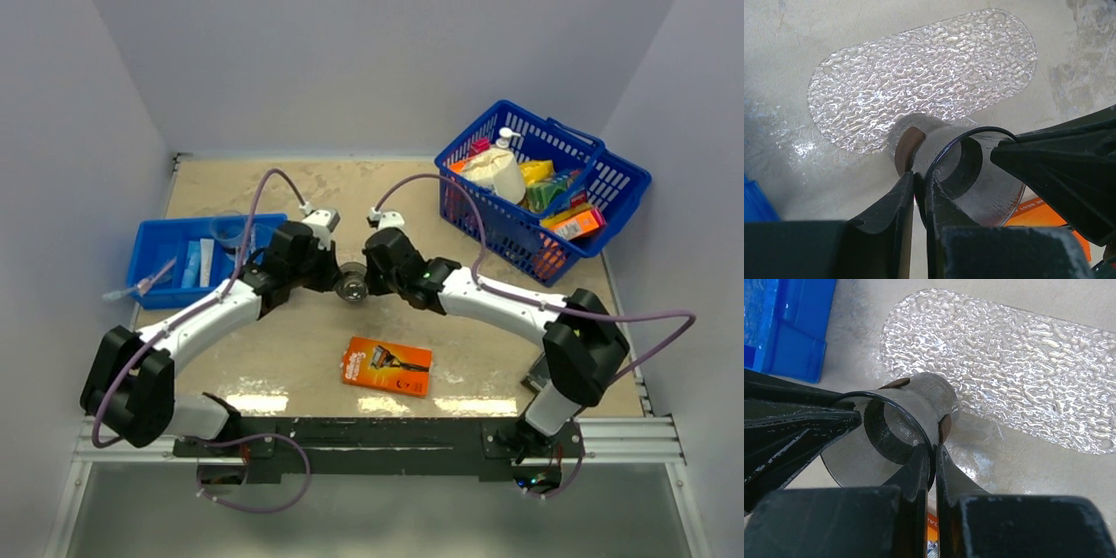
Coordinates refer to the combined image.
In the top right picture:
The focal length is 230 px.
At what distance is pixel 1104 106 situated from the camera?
347 millimetres

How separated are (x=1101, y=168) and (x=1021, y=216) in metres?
0.187

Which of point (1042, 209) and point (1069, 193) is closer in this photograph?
point (1069, 193)

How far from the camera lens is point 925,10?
0.879 ft

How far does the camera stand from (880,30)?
0.252 m

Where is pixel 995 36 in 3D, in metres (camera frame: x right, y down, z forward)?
(0.081, -0.137, 0.293)

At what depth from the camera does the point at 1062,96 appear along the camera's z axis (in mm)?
324

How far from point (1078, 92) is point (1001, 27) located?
15.3cm

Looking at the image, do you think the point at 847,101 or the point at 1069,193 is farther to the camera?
the point at 847,101

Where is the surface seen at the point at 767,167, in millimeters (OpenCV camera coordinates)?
(-161, 26, 218)

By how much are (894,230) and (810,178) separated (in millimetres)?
199

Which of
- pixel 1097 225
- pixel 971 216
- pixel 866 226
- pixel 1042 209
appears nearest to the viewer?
pixel 866 226

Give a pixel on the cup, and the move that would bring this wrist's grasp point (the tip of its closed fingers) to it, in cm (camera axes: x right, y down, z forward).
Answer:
[976,175], offset (4.5, 0.5, 4.6)

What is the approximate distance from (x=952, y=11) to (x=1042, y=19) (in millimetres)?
135

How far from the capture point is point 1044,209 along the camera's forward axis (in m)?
0.282

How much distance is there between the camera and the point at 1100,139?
10.2 cm

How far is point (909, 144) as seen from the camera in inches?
6.97

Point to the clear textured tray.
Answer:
(917,75)

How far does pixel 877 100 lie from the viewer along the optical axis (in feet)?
0.815
